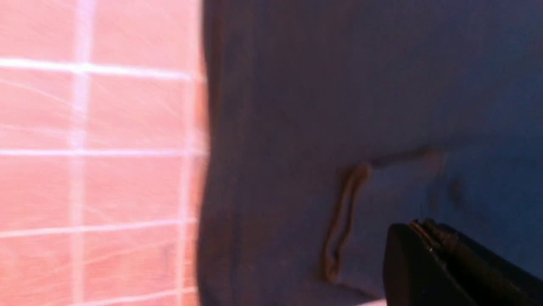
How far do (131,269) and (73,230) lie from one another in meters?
0.034

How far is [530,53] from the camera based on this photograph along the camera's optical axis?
0.269 meters

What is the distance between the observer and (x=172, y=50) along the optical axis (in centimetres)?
18.5

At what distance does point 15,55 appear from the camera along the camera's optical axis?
0.532ft

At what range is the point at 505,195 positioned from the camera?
28.8 centimetres

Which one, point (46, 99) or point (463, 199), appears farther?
point (463, 199)

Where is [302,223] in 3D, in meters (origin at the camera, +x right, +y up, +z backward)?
(0.017, -0.038, -0.224)

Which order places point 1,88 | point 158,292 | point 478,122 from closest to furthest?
point 1,88 < point 158,292 < point 478,122

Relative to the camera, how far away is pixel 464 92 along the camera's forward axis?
0.832 ft

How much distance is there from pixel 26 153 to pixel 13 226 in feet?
0.109

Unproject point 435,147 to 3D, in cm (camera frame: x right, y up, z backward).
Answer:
(10.5, 0.7, -25.0)

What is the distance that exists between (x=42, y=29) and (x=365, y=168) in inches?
7.08

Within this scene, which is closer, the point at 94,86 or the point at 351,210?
the point at 94,86

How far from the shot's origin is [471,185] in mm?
272

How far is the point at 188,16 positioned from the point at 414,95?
14.2 cm

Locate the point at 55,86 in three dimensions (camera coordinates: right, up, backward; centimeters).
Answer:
(-9.6, 3.1, -16.9)

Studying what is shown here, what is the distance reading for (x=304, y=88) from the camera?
211 mm

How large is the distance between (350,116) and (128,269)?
0.477 ft

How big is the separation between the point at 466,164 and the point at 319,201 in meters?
0.115

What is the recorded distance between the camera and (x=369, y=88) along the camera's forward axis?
22.6 cm

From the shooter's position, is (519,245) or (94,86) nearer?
(94,86)

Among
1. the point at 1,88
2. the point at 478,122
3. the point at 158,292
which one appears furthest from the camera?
the point at 478,122

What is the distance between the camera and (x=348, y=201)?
234mm
